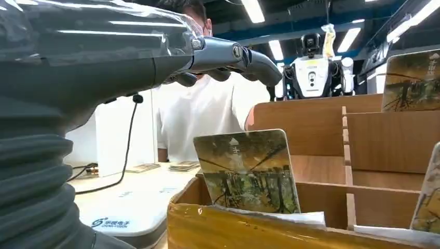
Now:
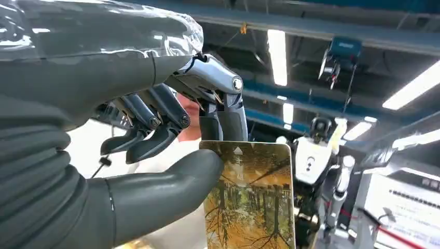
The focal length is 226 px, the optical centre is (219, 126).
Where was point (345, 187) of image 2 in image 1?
[351, 87]
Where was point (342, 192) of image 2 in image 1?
[350, 92]
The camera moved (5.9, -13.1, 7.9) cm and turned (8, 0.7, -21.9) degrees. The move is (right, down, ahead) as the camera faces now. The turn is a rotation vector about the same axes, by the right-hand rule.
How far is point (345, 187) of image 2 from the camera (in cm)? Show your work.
In image 1: (351, 87)
Lens distortion: small
Corrected for the turn = (351, 87) rotated by (-8, -0.7, 21.9) degrees = (347, 169)
Disparity in y = 169 - 187 = -18 px
Pixels from centre = 169 - 126 = 43 px
Depth = (focal length * move down - pixels from centre * move ahead) / disparity = (226 * (-13.1) - 43 * 7.9) / (-18) = (-2960.6 - 339.7) / (-18) = -3300.3 / (-18) = 183.4 cm
